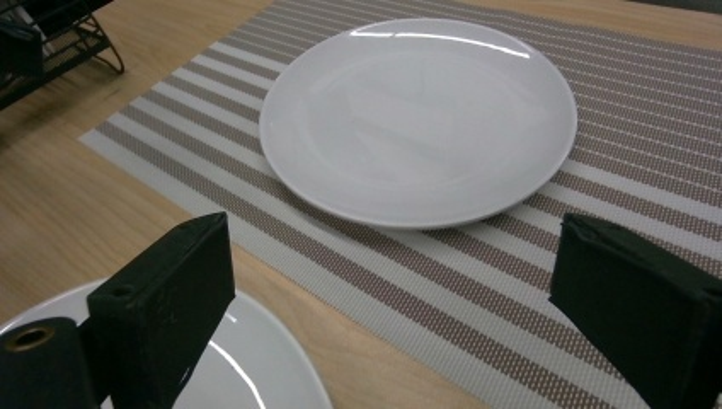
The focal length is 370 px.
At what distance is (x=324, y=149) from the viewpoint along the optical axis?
245 mm

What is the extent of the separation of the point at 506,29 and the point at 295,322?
0.29 metres

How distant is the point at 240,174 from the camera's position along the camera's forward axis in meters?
0.24

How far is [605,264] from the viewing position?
0.250 ft

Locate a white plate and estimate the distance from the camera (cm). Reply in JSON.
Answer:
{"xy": [418, 116], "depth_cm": 25.5}

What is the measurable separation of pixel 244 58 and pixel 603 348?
33.4 cm

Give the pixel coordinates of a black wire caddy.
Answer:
(58, 40)

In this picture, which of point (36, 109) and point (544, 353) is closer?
point (544, 353)

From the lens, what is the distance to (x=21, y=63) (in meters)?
0.18

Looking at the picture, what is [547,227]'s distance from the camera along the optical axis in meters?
0.20

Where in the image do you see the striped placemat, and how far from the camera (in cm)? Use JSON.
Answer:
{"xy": [647, 103], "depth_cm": 24.4}

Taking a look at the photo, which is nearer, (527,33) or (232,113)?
(232,113)

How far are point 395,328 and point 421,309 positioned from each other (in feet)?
0.05

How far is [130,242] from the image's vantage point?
22.2 cm

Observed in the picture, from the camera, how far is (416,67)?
0.28 meters

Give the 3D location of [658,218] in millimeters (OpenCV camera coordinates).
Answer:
(158, 7, 194)

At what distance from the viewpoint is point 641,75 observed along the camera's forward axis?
260mm

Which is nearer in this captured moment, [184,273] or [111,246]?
[184,273]

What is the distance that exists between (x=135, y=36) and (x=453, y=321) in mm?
411

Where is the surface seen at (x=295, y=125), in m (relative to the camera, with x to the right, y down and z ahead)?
(-0.044, -0.056, 0.256)
